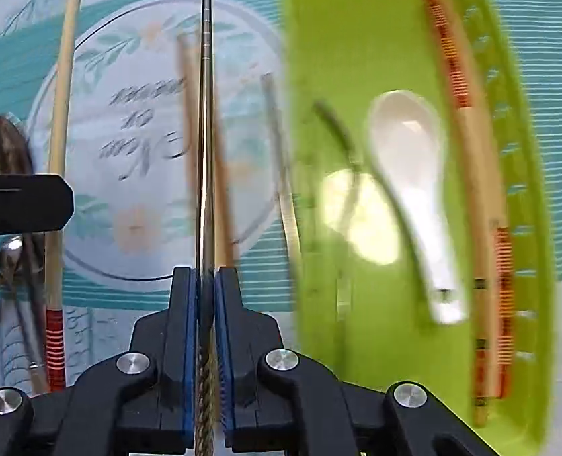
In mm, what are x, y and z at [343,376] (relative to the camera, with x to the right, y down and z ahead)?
(35, 77, 205)

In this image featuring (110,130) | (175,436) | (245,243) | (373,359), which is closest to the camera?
(175,436)

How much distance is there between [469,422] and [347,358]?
0.082m

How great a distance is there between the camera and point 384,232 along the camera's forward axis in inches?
8.37

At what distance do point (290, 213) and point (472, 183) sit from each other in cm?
10.2

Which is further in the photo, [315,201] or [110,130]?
[110,130]

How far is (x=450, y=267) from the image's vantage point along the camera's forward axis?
20.0cm

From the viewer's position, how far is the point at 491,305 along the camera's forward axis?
0.191 metres

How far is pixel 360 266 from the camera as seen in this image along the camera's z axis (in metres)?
0.212

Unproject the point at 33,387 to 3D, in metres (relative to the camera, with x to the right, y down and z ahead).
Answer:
(-0.162, 0.116, 0.232)

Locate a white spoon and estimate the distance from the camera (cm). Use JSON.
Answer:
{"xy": [417, 162], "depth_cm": 20.9}

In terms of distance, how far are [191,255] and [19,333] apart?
0.463 feet

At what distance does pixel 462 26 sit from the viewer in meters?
0.214

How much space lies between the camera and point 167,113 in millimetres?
245

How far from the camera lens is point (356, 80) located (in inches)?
8.88

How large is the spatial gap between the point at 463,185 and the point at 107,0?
287 mm

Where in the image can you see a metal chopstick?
(206, 136)

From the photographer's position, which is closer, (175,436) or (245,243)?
(175,436)

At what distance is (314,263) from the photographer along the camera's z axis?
19.3 cm
